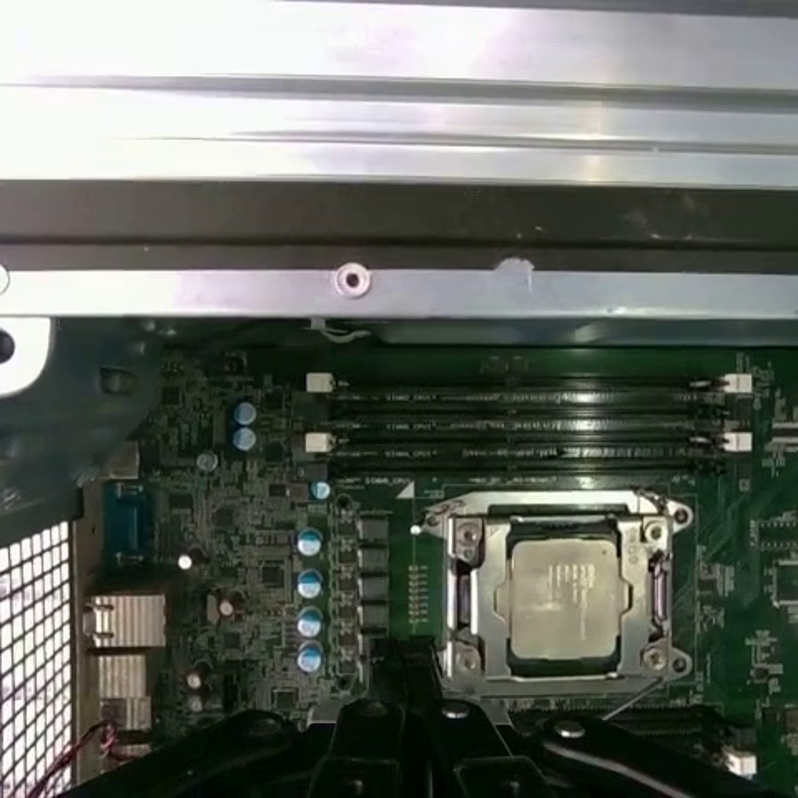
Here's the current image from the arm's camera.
<question>So the gripper opens to 0.028 meters. Is the small square silver-topped cpu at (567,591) narrow enough for it? Yes or no?</question>
<answer>no</answer>
<question>In camera terms, the target is the motherboard at (640,532): what left/right, up/down and forward/back move should the small square silver-topped cpu at (567,591) make to get there?</question>
<answer>right: 0.028 meters, up: 0.020 meters, forward: 0.003 meters</answer>
